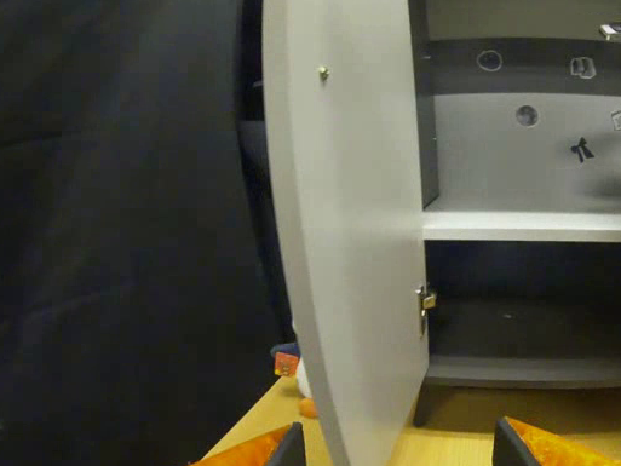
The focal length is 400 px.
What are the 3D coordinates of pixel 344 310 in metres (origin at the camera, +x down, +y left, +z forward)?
(0.053, -0.020, 0.231)

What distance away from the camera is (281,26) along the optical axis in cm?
17.0

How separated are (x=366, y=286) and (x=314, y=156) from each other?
0.12 meters

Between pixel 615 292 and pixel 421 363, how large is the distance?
42.9 cm

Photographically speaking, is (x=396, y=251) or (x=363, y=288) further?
(x=396, y=251)

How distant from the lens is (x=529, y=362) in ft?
1.35

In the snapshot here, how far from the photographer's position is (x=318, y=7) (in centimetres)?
19.5

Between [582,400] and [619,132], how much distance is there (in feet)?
1.76

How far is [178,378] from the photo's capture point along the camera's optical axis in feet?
2.82

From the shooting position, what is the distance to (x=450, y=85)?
63.4cm

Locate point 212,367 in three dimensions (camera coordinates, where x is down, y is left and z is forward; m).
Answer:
(0.383, 0.272, 0.936)

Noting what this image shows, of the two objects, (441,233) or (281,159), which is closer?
(281,159)

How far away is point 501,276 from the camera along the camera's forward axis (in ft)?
2.05

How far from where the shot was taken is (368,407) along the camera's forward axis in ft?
0.86

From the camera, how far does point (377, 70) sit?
28.8cm

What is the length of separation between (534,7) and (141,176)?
891 mm

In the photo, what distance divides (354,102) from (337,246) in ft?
0.36

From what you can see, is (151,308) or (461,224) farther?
(151,308)

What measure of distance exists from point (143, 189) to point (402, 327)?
695mm

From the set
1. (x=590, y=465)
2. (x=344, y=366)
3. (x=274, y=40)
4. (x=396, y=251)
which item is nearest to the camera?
(x=590, y=465)

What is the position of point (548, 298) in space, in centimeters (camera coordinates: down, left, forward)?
(12.7, -40.8, 56.8)

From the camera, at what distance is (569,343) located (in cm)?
42.9

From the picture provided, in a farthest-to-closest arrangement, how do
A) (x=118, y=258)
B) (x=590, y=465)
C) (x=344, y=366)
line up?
(x=118, y=258), (x=344, y=366), (x=590, y=465)
